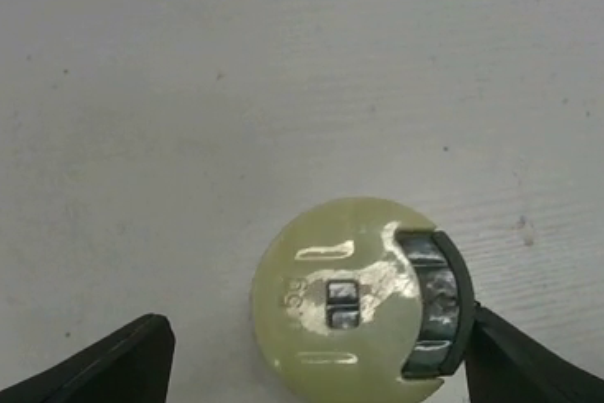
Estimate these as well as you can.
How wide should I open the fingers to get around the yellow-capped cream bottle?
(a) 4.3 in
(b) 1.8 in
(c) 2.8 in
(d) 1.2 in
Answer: (b) 1.8 in
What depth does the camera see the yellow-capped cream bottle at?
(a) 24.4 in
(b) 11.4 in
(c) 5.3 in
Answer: (c) 5.3 in
